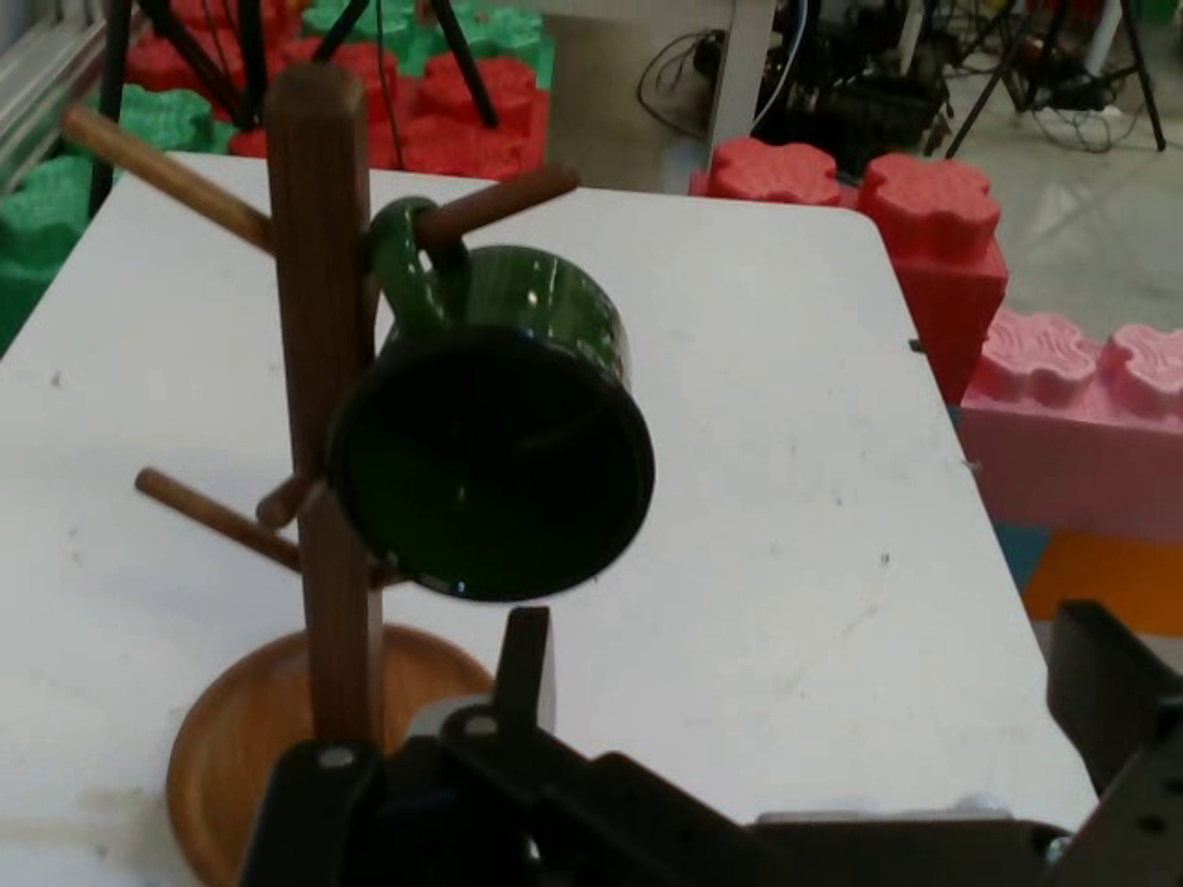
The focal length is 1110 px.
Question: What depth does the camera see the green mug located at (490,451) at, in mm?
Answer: About 381 millimeters

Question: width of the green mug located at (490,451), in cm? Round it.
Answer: About 8 centimeters

